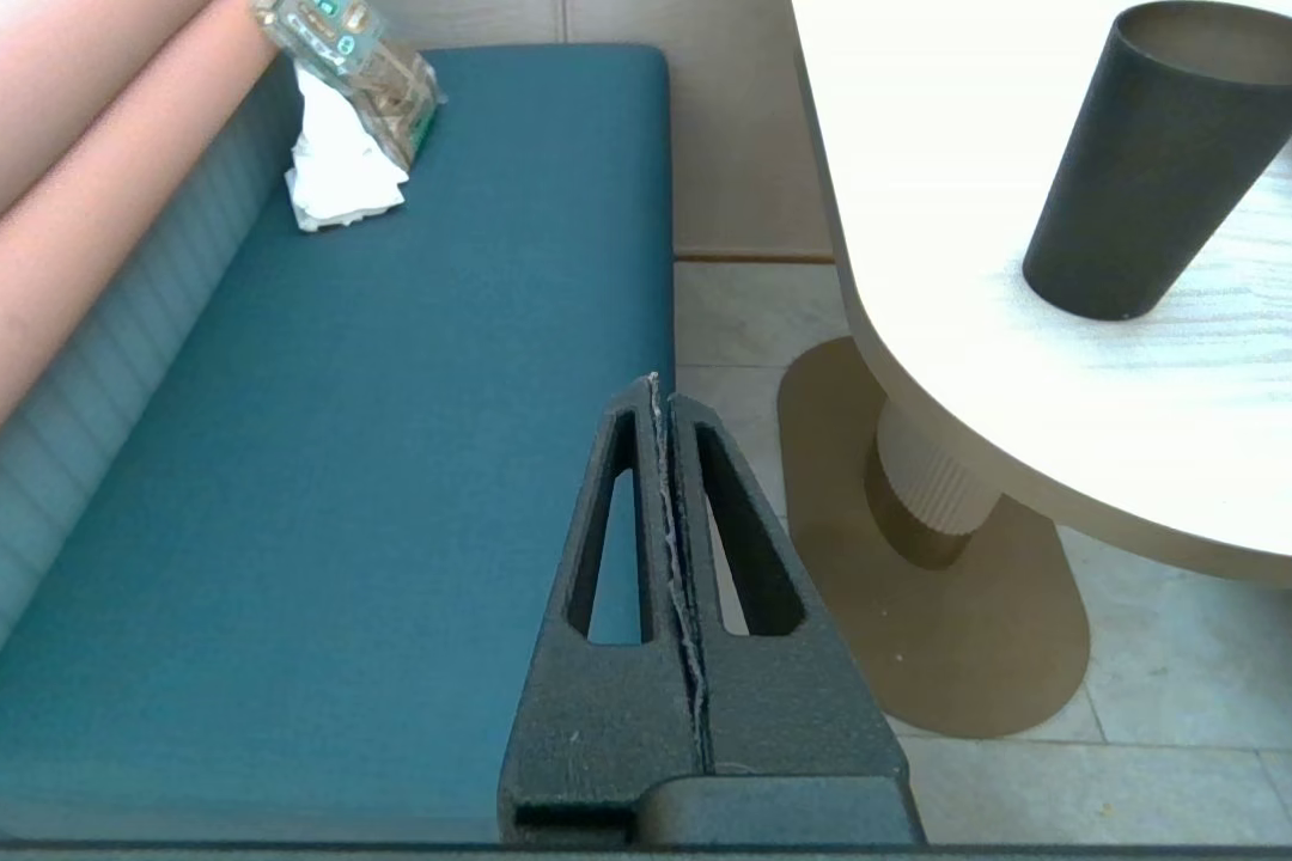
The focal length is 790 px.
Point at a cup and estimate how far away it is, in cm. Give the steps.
Position in the image: (1170, 157)
Edge pixels: (1088, 89), (1235, 206)
Apparent size = sqrt((1235 - 1088)^2 + (206 - 89)^2) = 188 px
Actual size: about 7.5 cm
Distance from the camera = focal length * actual size / apparent size = 790 * 7.5 / 188 = 31.5 cm
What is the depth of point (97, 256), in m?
0.648
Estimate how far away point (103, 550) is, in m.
0.644
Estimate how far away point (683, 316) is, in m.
1.609
